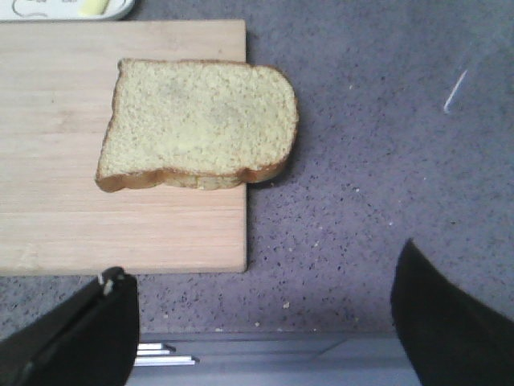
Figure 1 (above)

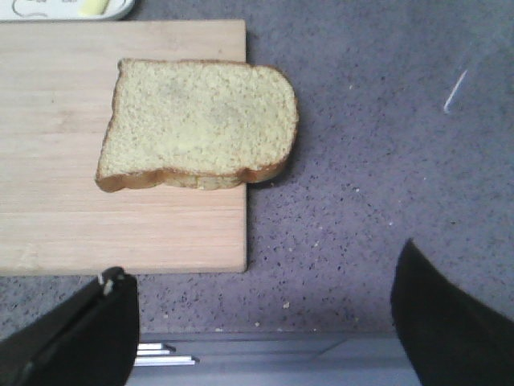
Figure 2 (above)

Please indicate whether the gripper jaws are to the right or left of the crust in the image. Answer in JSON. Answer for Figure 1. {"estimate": "right"}
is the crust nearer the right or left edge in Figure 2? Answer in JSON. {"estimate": "left"}
